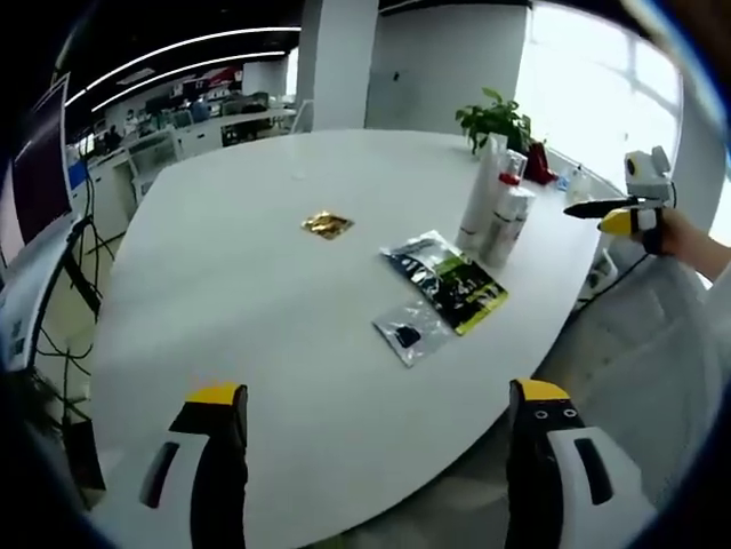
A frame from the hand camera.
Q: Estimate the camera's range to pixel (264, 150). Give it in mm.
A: About 738 millimetres.
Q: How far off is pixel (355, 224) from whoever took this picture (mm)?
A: About 389 millimetres.
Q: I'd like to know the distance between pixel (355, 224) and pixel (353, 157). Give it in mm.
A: About 412 millimetres.
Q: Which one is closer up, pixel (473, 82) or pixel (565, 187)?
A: Pixel (565, 187).
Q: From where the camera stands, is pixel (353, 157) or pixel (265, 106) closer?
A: Pixel (353, 157).
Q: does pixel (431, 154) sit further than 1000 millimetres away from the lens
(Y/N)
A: N.
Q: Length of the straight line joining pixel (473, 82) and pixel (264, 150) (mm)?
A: About 2521 millimetres.
